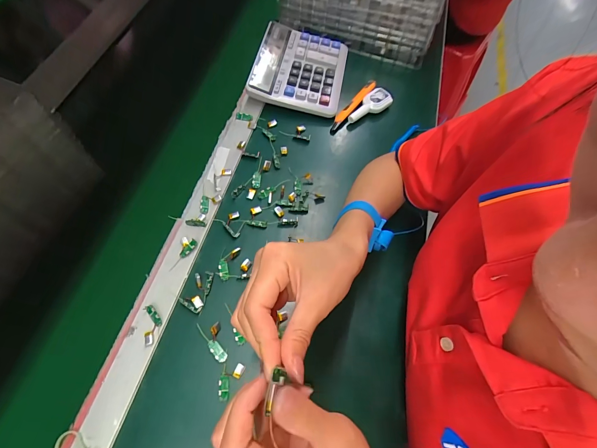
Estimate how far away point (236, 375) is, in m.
0.367
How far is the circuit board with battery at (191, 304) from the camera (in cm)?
40.7
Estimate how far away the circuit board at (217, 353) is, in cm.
38.3
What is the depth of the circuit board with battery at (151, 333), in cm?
39.7
